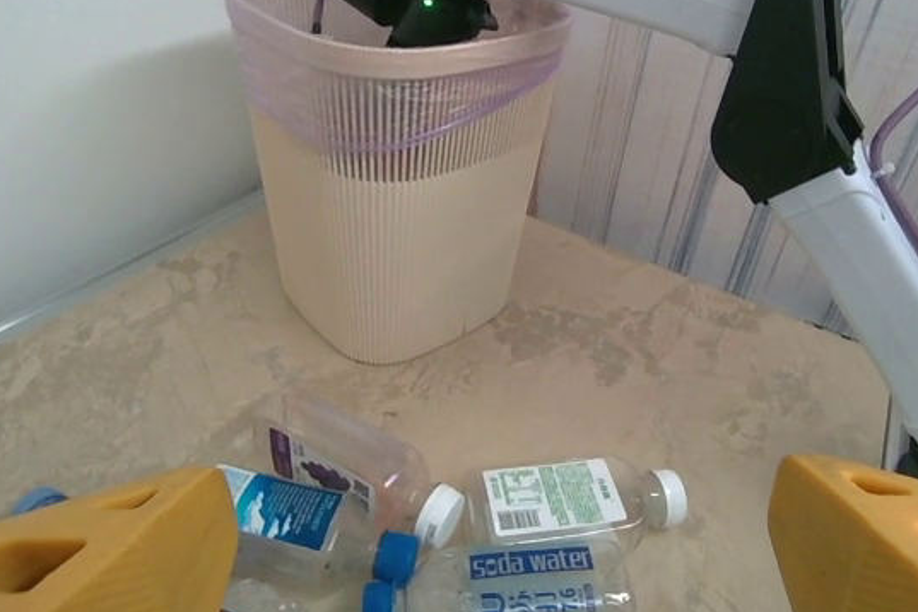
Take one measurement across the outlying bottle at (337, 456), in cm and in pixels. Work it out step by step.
True size ~ 15.9 cm
Opposite edges: (261, 415), (458, 521)
Apparent size = sqrt((458 - 261)**2 + (521 - 415)**2) = 224 px
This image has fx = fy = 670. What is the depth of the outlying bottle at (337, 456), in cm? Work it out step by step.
Distance = focal length * true size / apparent size = 670 * 15.9 / 224 = 47.6 cm
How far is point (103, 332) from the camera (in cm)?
61.3
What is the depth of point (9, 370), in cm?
56.3
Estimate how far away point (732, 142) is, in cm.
39.4
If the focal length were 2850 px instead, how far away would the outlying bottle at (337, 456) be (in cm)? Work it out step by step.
Distance = focal length * true size / apparent size = 2850 * 15.9 / 224 = 202.3 cm
